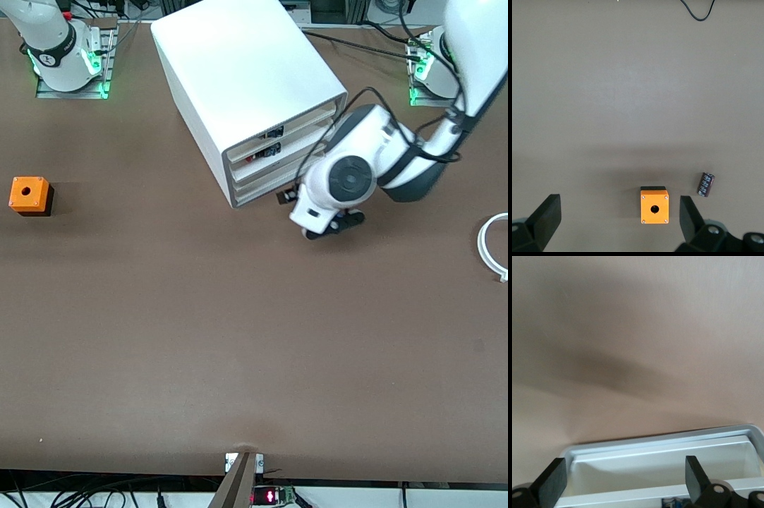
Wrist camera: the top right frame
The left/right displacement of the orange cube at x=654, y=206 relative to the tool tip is six centimetres right.
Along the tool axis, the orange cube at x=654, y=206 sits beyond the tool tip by thirty-six centimetres.
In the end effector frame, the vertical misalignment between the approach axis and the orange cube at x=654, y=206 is twenty centimetres down.
